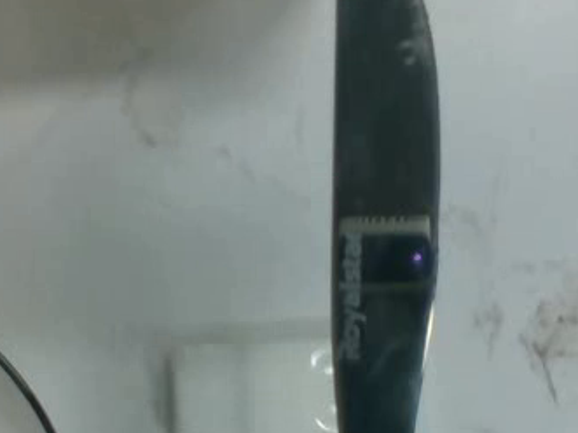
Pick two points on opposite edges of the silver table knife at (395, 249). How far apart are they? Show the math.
Physical size ≈ 1.7 cm
Edges: (332, 248), (437, 250)
Size in the image = √((437 - 332)² + (250 - 248)²) = 105 px
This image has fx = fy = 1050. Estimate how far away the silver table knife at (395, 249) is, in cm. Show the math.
Distance = focal length × physical size / size in the image = 1050 × 1.7 / 105 = 17.0 cm
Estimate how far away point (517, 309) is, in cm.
31.2
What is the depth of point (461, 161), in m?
0.313
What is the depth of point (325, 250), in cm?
31.4
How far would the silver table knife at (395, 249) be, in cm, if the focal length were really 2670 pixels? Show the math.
Distance = focal length × physical size / size in the image = 2670 × 1.7 / 105 = 43.2 cm
